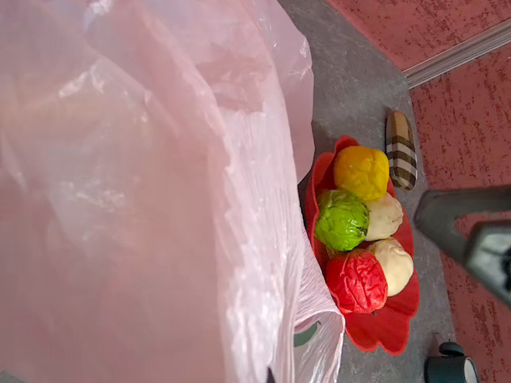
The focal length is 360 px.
distance camera the green fruit at (342, 222)
(in inches) No need to be exact. Number only.
Answer:
17
Estimate the distance from the camera to the red fruit at (357, 281). (in inches) No need to be exact. Number only.
Answer:
16
In the real world, how wide is the green fruit at (342, 222), in inches? No need to be exact. Number only.
Answer:
2
